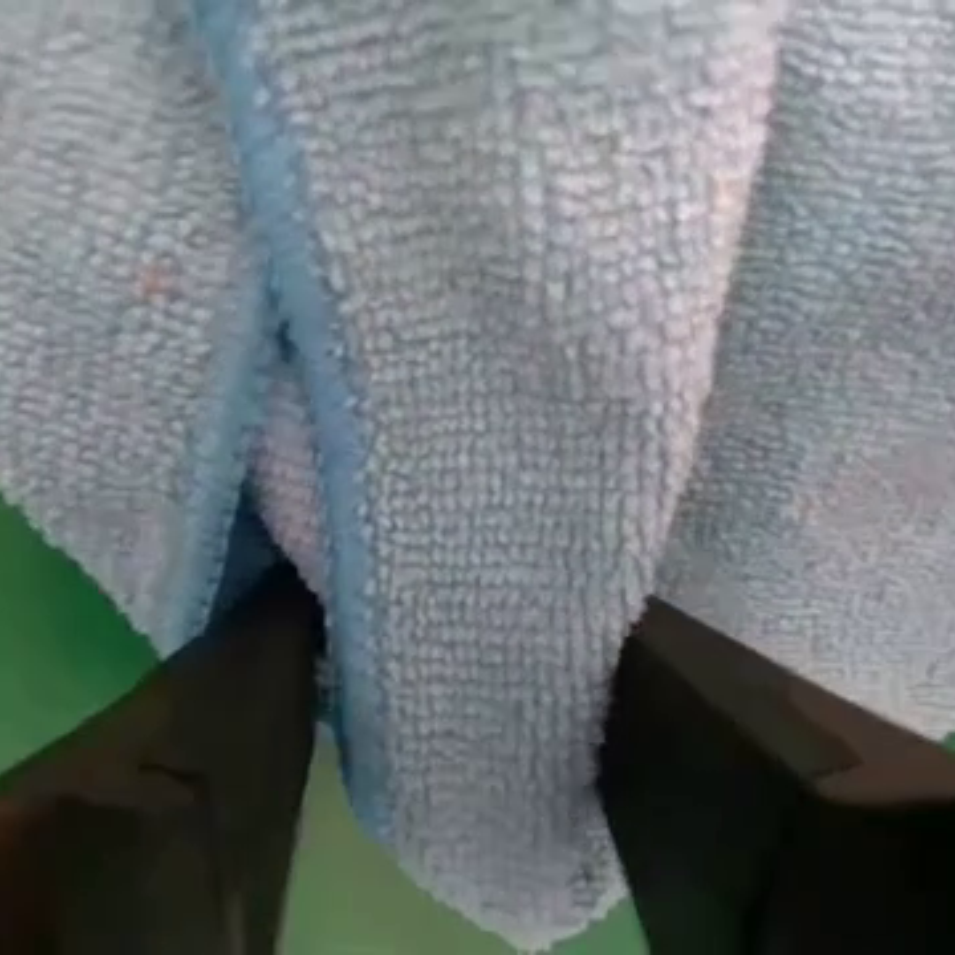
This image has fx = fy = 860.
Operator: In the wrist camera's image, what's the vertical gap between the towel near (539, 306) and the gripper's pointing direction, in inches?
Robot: Up 1.7 inches.
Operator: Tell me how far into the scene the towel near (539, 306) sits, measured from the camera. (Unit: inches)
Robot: 3.0 inches.
